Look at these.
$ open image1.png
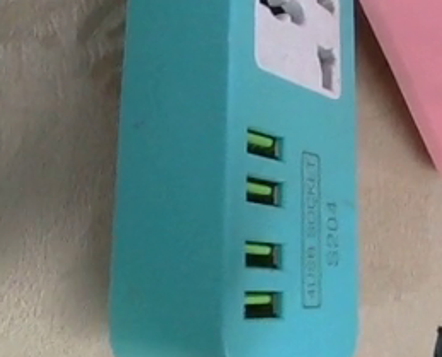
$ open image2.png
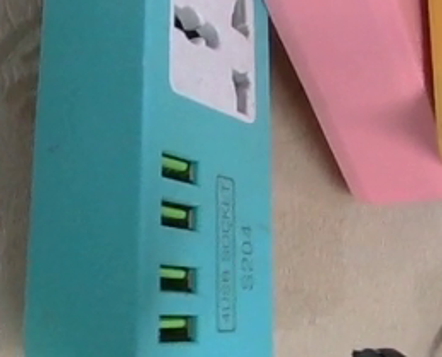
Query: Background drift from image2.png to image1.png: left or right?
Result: right
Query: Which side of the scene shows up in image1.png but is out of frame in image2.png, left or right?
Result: left
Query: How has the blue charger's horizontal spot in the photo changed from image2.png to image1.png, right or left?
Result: right
